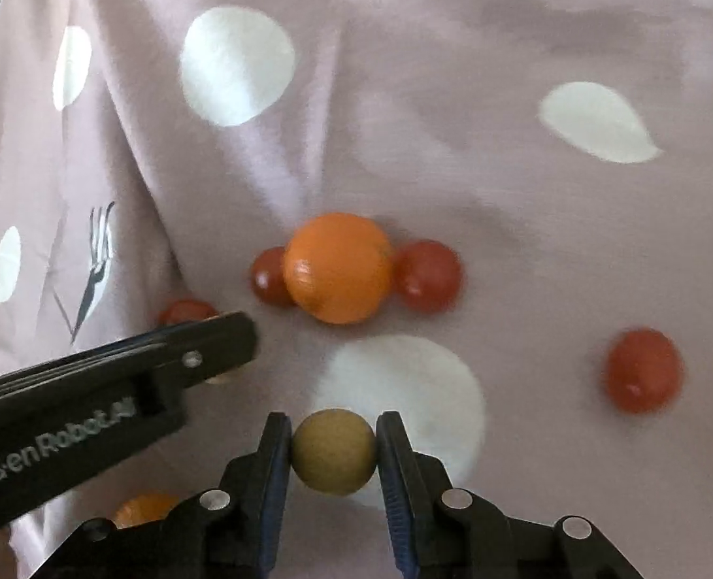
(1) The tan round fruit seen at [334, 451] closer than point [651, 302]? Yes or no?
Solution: Yes
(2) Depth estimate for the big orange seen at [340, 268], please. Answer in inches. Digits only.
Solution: 5.8
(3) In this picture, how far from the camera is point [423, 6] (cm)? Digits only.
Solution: 17.6
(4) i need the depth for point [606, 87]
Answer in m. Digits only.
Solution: 0.176
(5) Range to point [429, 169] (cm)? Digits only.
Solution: 17.6
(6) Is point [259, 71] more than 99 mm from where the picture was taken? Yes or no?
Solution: Yes
